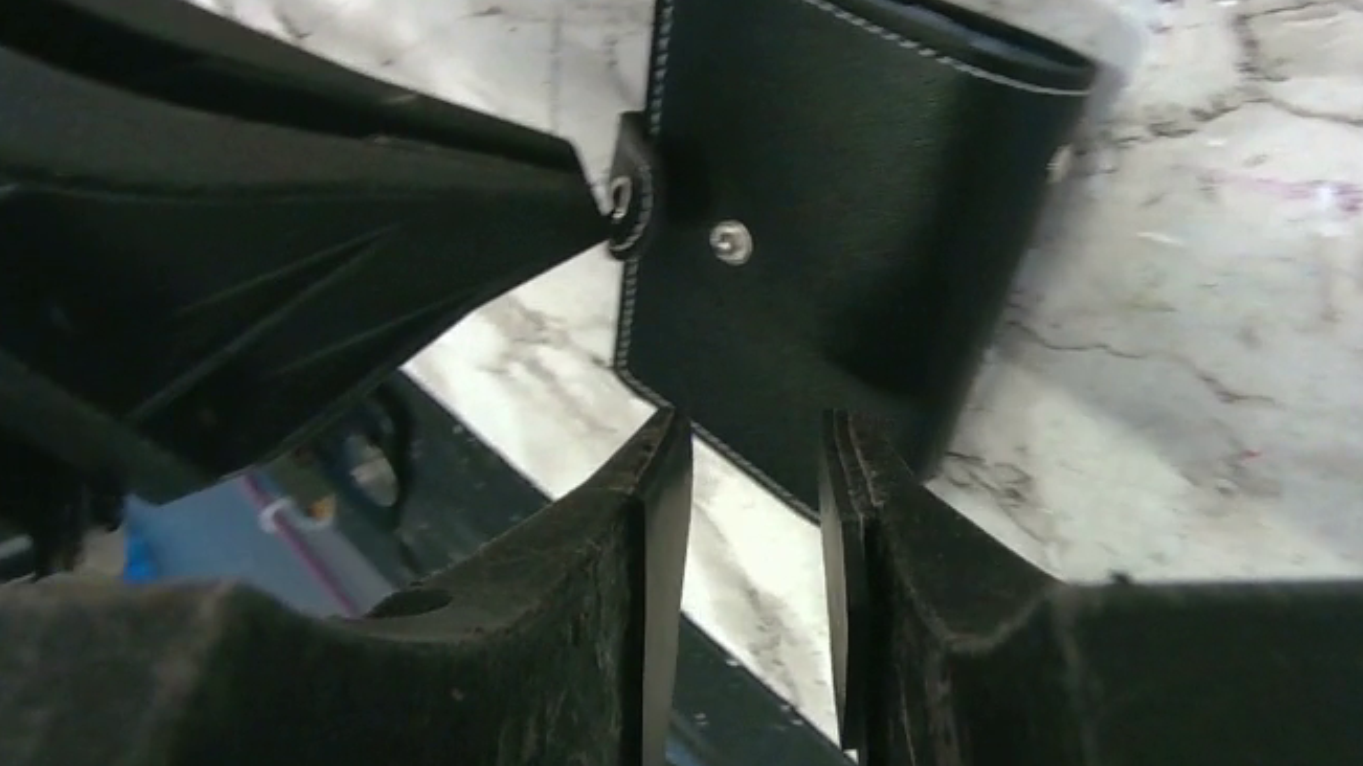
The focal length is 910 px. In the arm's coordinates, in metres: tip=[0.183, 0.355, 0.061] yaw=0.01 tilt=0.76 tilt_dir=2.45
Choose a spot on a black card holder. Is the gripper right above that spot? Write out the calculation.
Black card holder: pixel (846, 139)
Going straight down, the gripper lands at: (844, 366)
Gap right in the picture ≈ 0.000 m
Gap up in the picture ≈ 0.042 m
Picture right, in the arm's axes = (cos(yaw), sin(yaw)) = (cos(0.01), sin(0.01)) = (1.000, 0.010)
Picture up, in the arm's axes = (-sin(yaw), cos(yaw)) = (-0.010, 1.000)
Move = gap right · picture right + gap up · picture up = 0.000 · (1.000, 0.010) + 0.042 · (-0.010, 1.000) = (0.000, 0.042) m
New position = tip + move = (0.183, 0.355) + (0.000, 0.042) = (0.183, 0.397) m
Length of the move = √(0.000² + 0.042²) = 0.042 m
Lined up (within 0.02 m)? 0.042 ≥ 0.02, so no
